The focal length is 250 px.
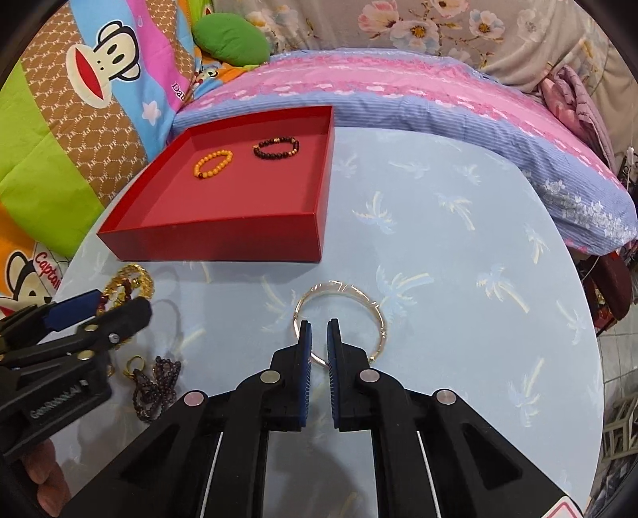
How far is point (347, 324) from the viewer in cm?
16.0

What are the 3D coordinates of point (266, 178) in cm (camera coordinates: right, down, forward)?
(-6.1, -10.3, 26.7)

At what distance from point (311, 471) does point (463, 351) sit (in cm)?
12.2

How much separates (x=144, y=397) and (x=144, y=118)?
1.597ft

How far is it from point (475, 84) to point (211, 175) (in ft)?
2.826

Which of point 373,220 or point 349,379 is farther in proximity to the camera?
point 373,220

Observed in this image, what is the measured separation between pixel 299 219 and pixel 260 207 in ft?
0.326

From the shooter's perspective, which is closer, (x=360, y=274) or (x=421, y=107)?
(x=360, y=274)

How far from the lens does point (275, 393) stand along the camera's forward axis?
73mm

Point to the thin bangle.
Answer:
(341, 319)

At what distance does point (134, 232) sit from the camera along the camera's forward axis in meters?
0.172

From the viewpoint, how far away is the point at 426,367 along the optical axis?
0.137 meters

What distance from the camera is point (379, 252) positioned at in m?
0.192

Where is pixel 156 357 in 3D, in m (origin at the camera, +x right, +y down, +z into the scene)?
(-0.119, 0.065, 0.143)

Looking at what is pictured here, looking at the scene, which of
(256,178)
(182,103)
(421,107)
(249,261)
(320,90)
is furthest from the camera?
(182,103)

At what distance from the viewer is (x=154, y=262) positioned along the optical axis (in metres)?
0.209

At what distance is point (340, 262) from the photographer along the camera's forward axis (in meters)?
0.190

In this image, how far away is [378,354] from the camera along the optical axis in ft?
0.480
